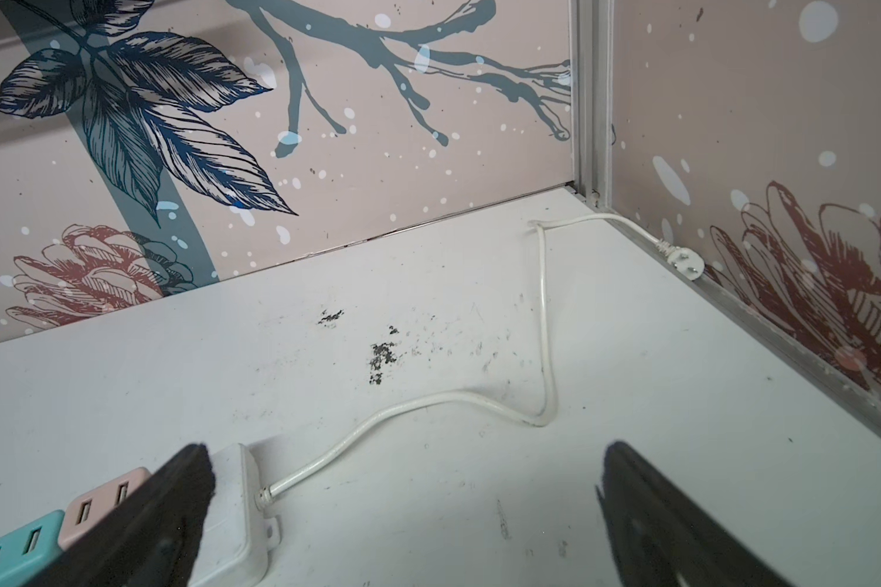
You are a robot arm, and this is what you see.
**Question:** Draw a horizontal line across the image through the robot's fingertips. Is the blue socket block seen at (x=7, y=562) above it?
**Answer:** No.

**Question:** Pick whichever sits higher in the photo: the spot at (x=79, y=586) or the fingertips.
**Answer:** In the photo, the fingertips appear higher than the spot at (x=79, y=586).

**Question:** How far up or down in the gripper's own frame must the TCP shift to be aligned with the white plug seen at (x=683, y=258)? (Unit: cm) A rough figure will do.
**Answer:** Move 12 centimeters down.

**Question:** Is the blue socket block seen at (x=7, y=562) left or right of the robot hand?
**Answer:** That's left.

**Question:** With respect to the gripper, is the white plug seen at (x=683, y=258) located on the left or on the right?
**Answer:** Right, I think.

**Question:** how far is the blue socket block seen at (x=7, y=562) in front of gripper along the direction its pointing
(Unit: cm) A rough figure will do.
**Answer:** It's 5 centimeters.

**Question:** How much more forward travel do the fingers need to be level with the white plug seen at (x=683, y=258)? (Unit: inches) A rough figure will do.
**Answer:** About 12 inches, forward only.

